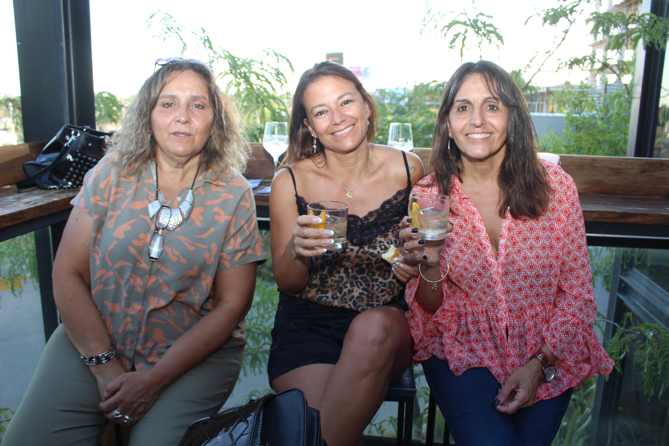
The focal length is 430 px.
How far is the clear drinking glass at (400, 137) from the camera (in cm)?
252.1
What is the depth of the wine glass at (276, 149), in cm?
256.6
